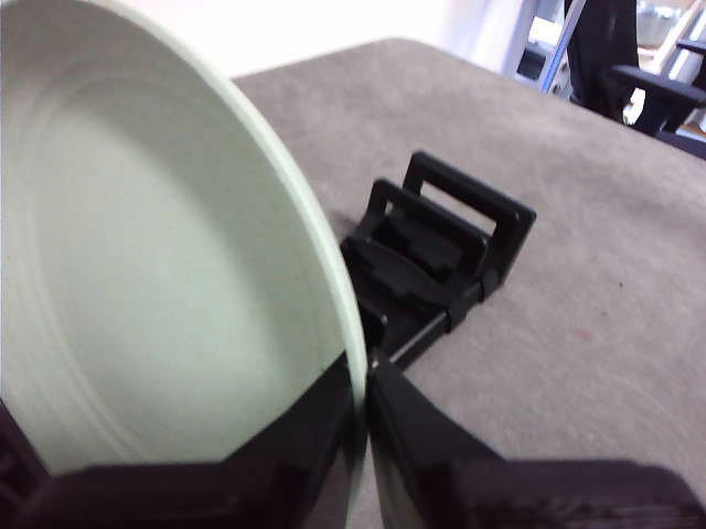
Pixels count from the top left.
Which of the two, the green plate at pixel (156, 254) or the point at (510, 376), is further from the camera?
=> point at (510, 376)
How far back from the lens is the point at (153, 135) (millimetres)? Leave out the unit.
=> 141
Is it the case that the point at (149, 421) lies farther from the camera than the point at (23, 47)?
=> yep
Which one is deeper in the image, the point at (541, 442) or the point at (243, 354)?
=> point at (541, 442)
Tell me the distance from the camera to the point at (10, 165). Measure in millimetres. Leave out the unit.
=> 161
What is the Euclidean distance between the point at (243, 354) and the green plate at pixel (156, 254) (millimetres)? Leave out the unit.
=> 41
